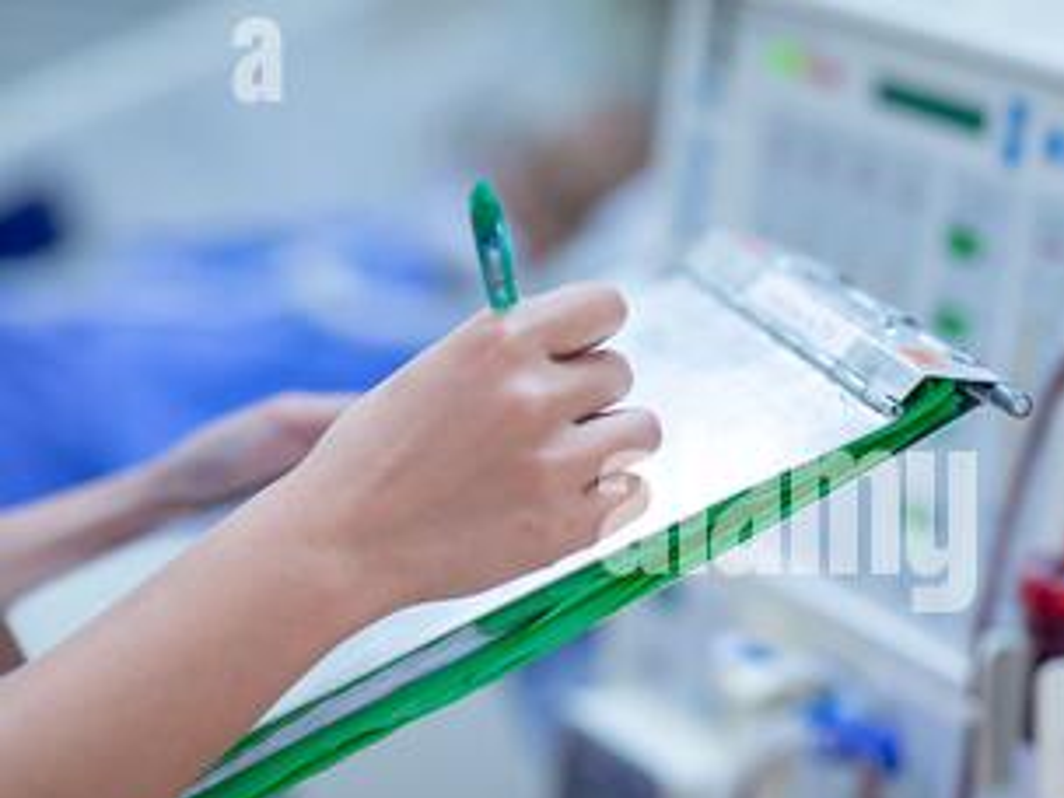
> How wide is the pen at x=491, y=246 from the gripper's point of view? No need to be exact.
Close to 11 mm.
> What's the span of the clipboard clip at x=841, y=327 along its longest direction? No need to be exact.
I'd put the clipboard clip at x=841, y=327 at 129 mm.
